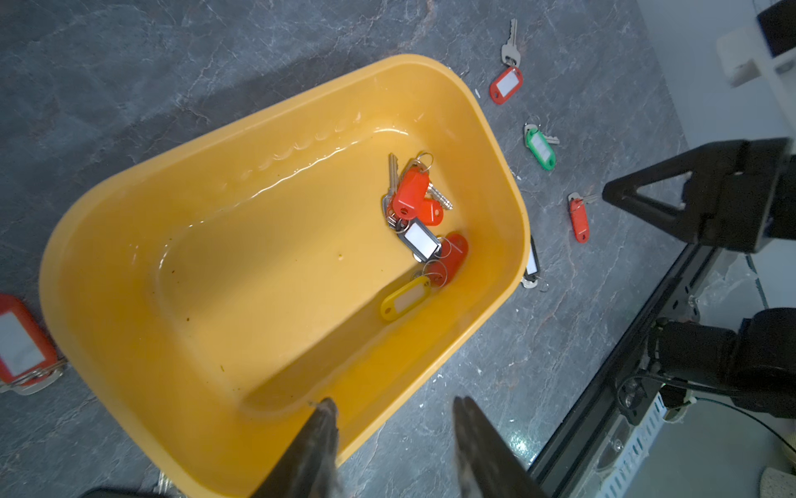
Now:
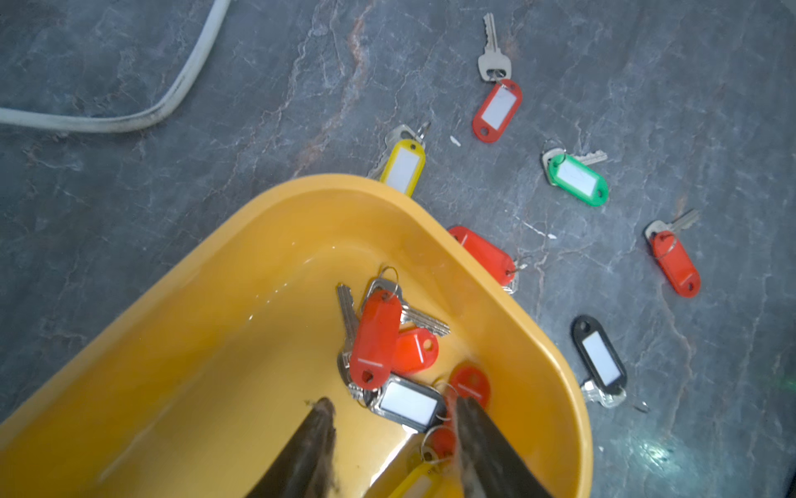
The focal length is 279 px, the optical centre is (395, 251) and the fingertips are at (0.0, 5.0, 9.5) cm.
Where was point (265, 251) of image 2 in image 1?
[357, 107]
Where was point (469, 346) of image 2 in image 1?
[462, 221]
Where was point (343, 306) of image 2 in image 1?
[391, 168]
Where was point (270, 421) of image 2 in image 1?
[333, 222]
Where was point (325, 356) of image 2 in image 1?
[373, 195]
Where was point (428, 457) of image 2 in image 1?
[425, 276]
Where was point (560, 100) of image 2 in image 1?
[542, 95]
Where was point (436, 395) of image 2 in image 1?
[438, 242]
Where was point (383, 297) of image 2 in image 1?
[419, 170]
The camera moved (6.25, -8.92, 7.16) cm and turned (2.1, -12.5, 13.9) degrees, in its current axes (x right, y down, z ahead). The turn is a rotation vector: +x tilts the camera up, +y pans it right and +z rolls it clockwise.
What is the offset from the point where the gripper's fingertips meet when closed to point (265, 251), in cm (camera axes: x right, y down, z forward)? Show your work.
Match in image 1: (357, 107)
Lens distortion: small, but non-square pixels can throw off triangulation
Estimated depth ~ 12.1 cm
Right of the camera = (x - centre x) * depth / focal length = (265 - 395) * 12.1 / 279 = -5.6 cm
Down from the camera = (y - centre y) * depth / focal length = (251 - 251) * 12.1 / 279 = 0.0 cm
Offset = (right, down, depth) - fingertips = (-5.6, 0.0, 12.1) - (0.0, 5.0, 9.5) = (-5.6, -5.0, 2.6) cm
If I closed now, would that point be between the fingertips? no
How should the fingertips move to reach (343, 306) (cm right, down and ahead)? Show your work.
Match in image 1: (391, 168)
Lens distortion: small, but non-square pixels can throw off triangulation
Estimated depth ~ 16.1 cm
Right of the camera ~ -3.0 cm
Down from the camera ~ 3.0 cm
Offset = (right, down, depth) - fingertips = (-3.0, 3.0, 16.1) - (0.0, 5.0, 9.5) = (-3.0, -2.0, 6.6) cm
If I closed now, would that point be between the fingertips? no
